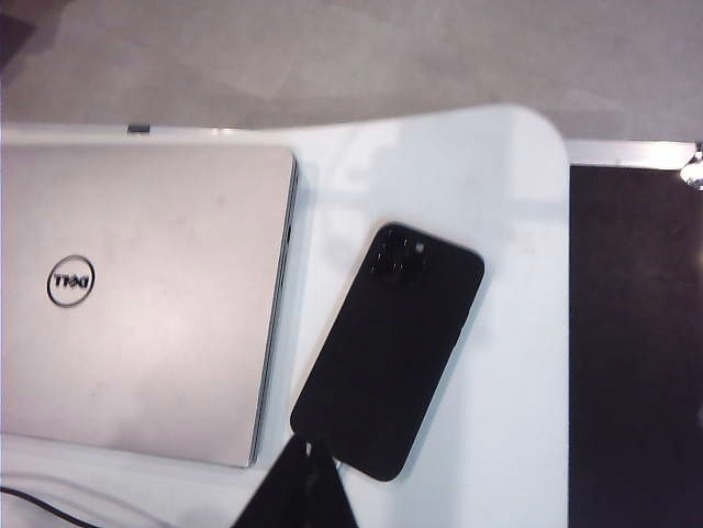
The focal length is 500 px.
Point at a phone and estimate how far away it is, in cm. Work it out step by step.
Pixel: (365, 398)
Edge pixels: (338, 459), (436, 238)
Size in the image = √((436 − 338)² + (459 − 238)²) = 242 px
Real size ≈ 16.1 cm
Depth = focal length × real size / size in the image = 500 × 16.1 / 242 = 33.3 cm
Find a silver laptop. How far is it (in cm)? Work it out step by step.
Pixel: (145, 246)
Edge pixels: (129, 450), (150, 140)
Size in the image = √((150 − 129)² + (450 − 140)²) = 311 px
Real size ≈ 23.3 cm
Depth = focal length × real size / size in the image = 500 × 23.3 / 311 = 37.5 cm
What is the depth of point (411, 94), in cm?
116.7
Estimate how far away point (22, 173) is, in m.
0.414
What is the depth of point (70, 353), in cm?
36.3
